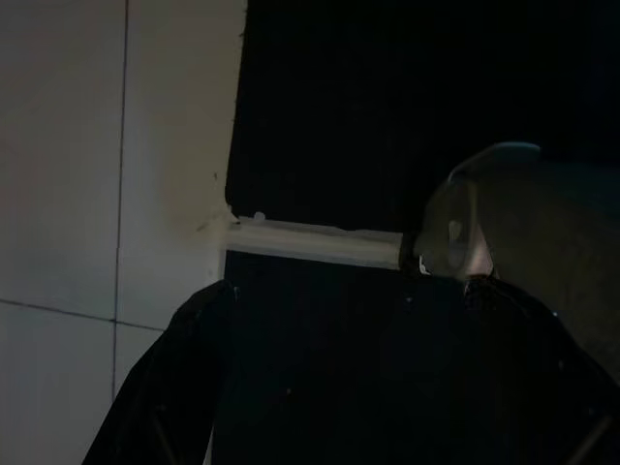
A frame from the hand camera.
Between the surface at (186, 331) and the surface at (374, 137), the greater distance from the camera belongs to the surface at (374, 137).
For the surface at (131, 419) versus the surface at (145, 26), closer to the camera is the surface at (131, 419).
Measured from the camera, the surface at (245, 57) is 506 millimeters away.
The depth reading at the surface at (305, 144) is 515 millimeters.
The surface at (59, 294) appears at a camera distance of 566 millimeters.
